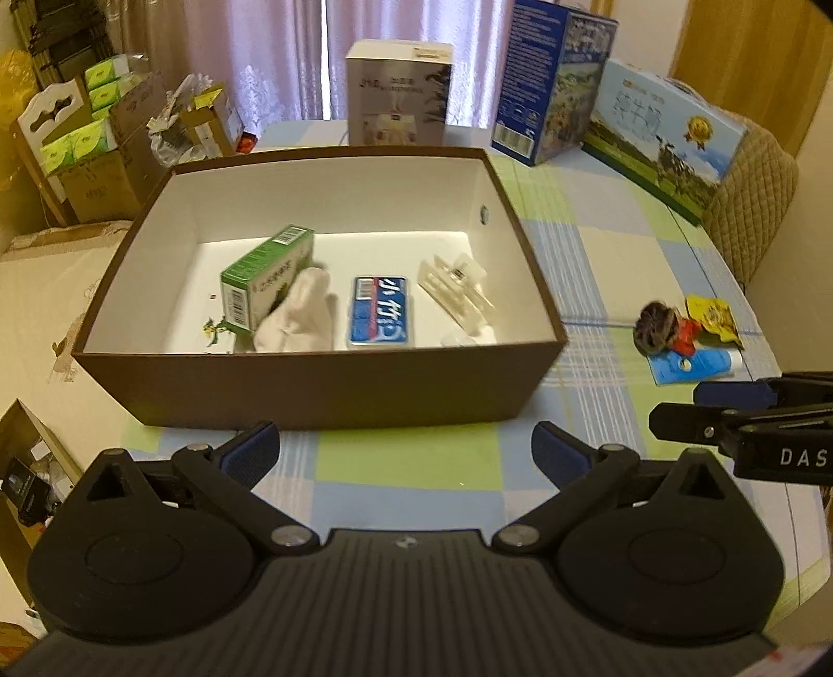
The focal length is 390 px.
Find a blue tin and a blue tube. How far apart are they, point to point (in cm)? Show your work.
Blue tin: at (380, 311), depth ≈ 33.3 cm
Blue tube: at (693, 365), depth ≈ 34.2 cm
Offset across the image ≈ 34.2 cm
Depth offset = 34.2 − 33.3 = 0.9 cm
Total distance = √(offset across the image² + depth offset²) = √(34.2² + 0.9²) = 34.2 cm
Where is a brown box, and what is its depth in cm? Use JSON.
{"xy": [323, 388], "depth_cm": 23.9}
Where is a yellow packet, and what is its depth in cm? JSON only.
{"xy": [714, 315], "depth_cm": 37.8}
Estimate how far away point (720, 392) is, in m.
0.17
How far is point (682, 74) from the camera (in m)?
0.48
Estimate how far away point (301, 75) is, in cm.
121.7
